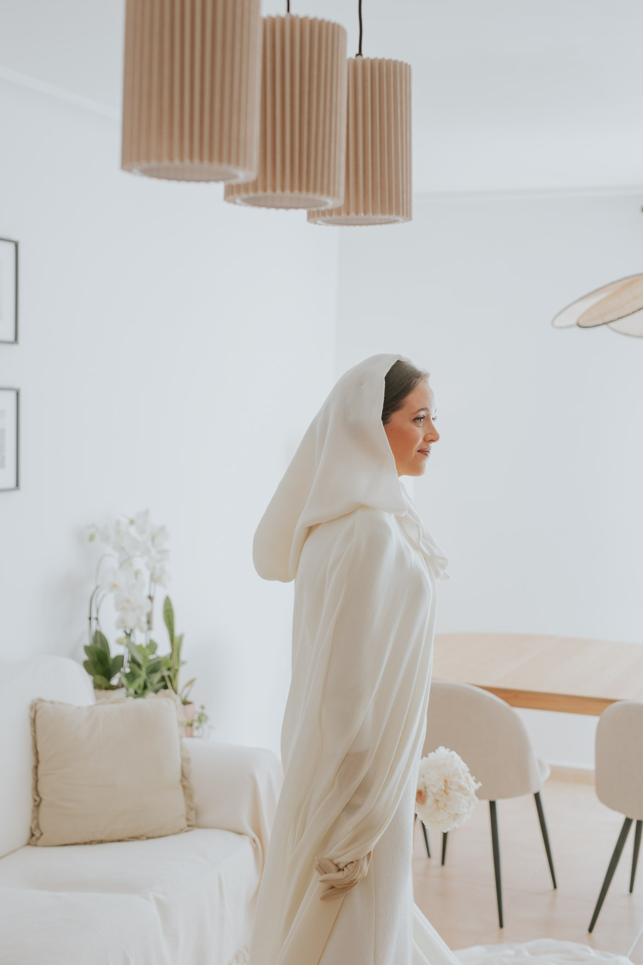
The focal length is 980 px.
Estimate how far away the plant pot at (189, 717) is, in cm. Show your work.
Edge pixels: (188, 702), (192, 737)
True size ≈ 13.1 cm
Size in the image = √((192 - 188)² + (737 - 702)²) = 35 px
Distance = focal length · true size / size in the image = 980 · 13.1 / 35 = 366.8 cm
